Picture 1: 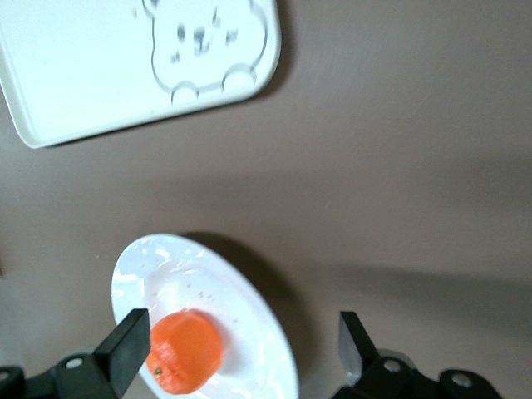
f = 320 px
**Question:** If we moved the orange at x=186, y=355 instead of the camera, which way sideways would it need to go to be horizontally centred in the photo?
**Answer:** right

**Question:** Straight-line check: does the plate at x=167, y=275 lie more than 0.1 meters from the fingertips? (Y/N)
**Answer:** Y

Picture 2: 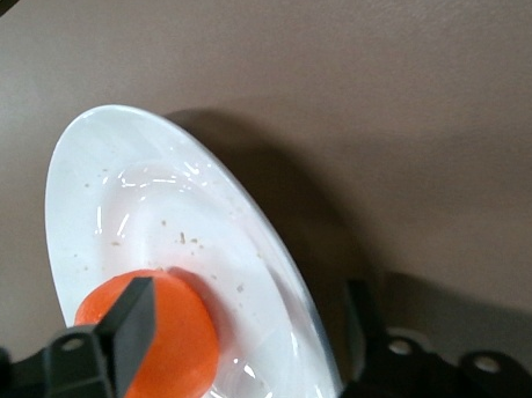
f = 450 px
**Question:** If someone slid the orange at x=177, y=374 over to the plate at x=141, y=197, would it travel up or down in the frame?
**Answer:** up

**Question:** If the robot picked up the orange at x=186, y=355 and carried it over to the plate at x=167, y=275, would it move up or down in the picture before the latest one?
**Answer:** up

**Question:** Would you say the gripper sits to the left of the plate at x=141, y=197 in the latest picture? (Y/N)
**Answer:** N

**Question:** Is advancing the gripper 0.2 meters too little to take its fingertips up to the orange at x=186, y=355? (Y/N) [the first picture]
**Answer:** N

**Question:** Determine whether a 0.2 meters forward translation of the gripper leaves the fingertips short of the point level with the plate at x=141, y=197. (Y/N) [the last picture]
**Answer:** N

